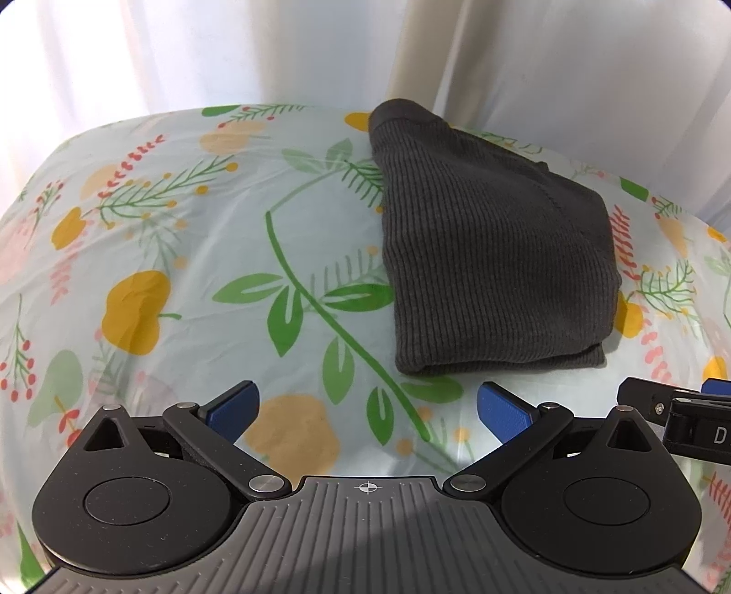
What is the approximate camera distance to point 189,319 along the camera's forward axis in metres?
0.236

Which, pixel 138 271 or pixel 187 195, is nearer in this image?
pixel 138 271

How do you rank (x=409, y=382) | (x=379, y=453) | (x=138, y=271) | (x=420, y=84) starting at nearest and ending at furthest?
(x=379, y=453)
(x=409, y=382)
(x=138, y=271)
(x=420, y=84)

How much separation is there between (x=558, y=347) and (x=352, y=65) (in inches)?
15.36

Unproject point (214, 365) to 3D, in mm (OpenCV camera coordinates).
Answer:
(-107, 44, 220)

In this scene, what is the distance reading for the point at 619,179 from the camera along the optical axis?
38.1cm

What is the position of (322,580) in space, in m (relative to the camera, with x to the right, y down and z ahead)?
(-0.007, 0.041, 0.038)

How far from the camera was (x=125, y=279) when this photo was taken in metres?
0.248

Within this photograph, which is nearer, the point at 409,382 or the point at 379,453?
the point at 379,453

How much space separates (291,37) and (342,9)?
0.243ft

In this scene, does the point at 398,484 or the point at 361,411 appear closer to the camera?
the point at 398,484

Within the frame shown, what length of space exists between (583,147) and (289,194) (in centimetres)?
44.6

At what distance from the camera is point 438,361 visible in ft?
0.659

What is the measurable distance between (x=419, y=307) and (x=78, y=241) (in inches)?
13.92

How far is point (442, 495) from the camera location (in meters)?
0.058

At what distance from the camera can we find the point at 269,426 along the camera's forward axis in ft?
0.662

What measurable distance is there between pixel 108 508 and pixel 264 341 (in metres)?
0.192

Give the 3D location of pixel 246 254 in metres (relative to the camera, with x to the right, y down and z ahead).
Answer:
(-0.101, -0.040, 0.270)

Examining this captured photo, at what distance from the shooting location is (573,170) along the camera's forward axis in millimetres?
374

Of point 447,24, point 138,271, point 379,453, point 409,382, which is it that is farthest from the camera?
point 447,24

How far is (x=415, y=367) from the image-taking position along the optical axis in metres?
0.203

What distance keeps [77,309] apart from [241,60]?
362mm

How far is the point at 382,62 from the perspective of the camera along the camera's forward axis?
1.142ft
